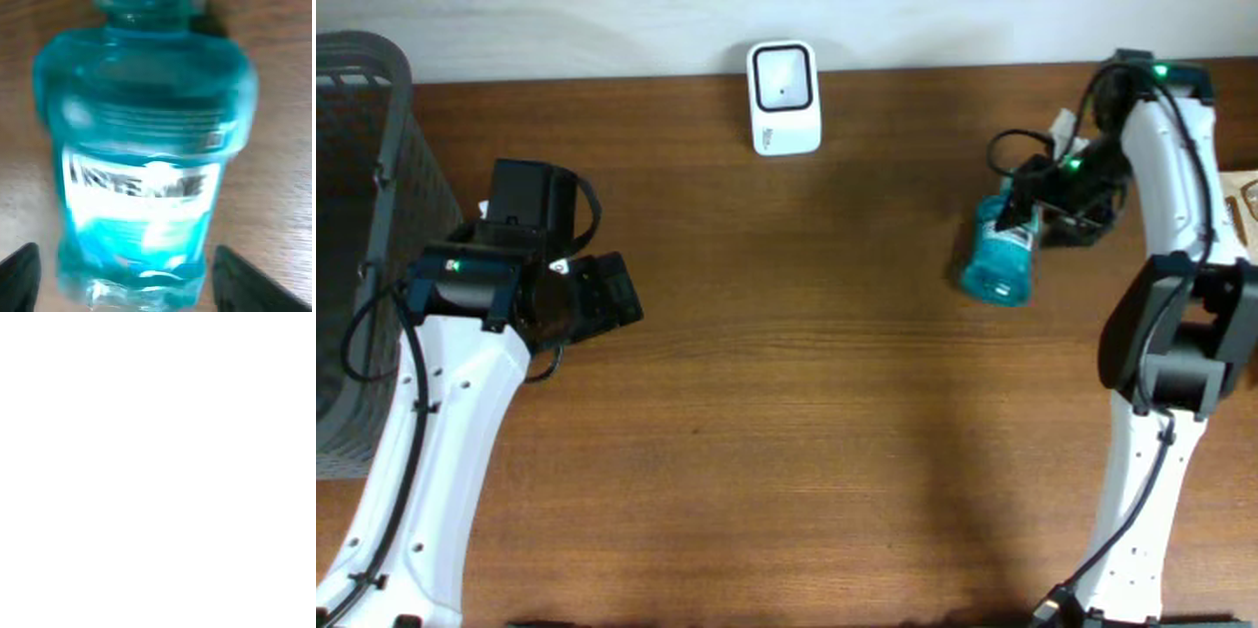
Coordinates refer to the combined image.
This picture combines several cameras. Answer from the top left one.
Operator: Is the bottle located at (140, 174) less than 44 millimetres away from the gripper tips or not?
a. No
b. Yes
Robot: b
